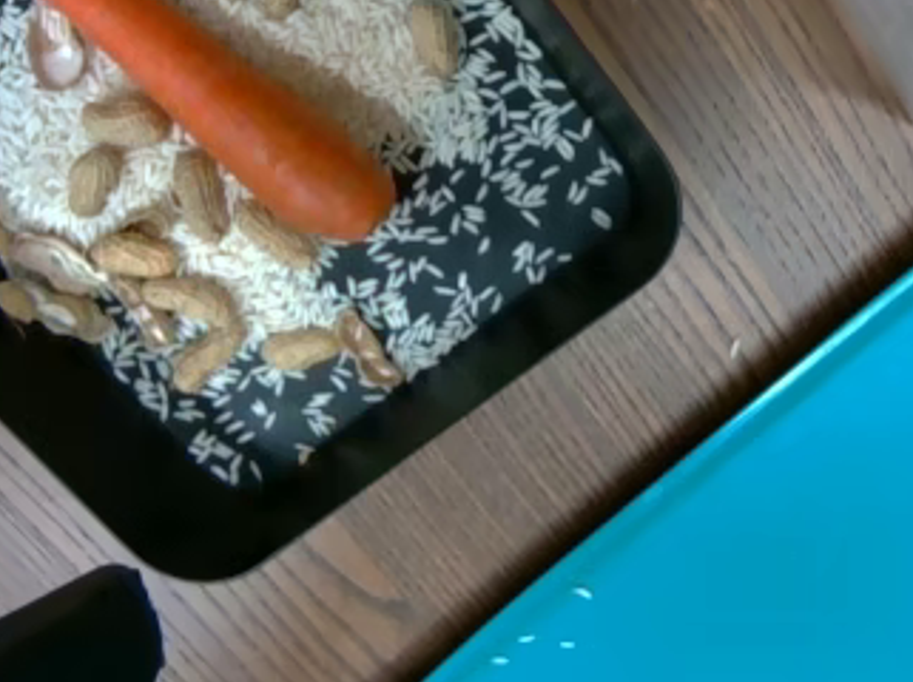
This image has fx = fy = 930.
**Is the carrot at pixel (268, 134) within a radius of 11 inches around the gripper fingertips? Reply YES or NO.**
YES

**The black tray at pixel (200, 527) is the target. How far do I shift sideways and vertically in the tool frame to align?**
left: 4.8 inches; down: 4.6 inches

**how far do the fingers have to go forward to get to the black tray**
6.0 inches

